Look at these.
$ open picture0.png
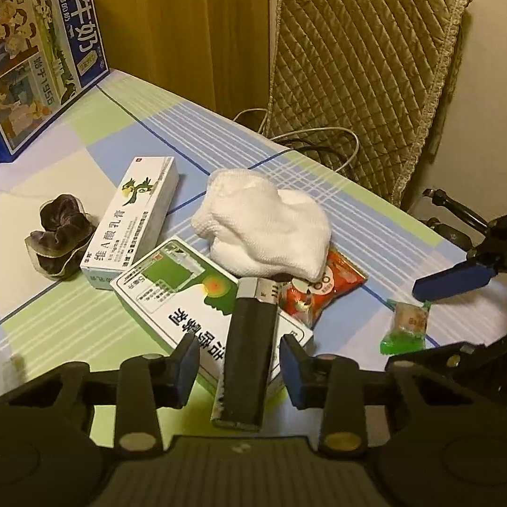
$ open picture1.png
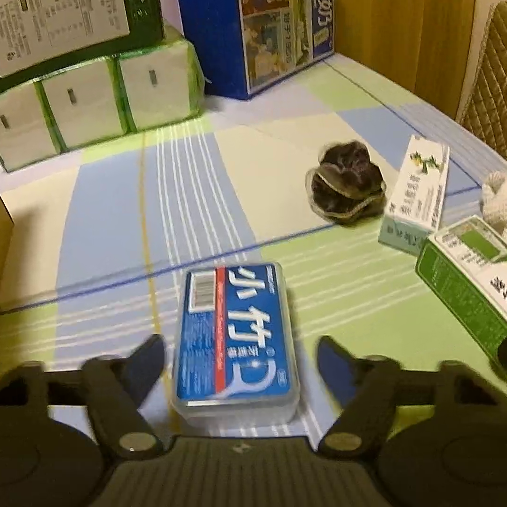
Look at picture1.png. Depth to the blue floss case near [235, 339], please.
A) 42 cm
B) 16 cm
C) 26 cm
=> B
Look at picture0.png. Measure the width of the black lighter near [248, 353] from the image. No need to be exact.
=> 2 cm
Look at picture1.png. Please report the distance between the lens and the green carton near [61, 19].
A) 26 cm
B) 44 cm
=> A
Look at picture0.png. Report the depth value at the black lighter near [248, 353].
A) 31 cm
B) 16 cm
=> B
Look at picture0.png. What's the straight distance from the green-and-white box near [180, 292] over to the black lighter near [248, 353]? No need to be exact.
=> 6 cm
